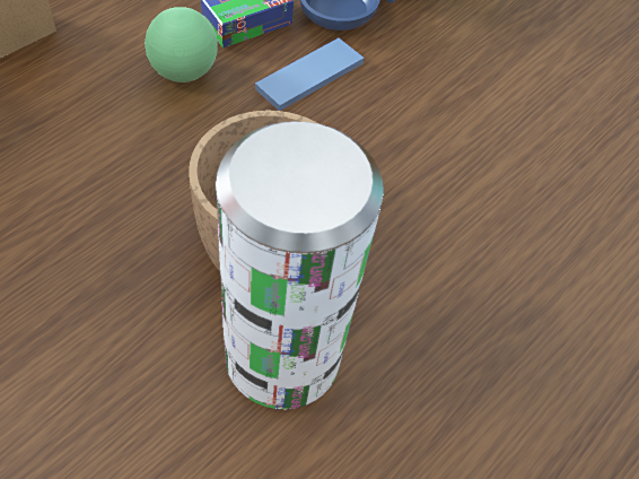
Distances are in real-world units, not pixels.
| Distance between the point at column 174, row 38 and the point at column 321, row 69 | 93 mm |
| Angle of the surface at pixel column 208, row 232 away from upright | 3° |
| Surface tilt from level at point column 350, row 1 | 0° |
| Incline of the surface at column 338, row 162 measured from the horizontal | 0° |
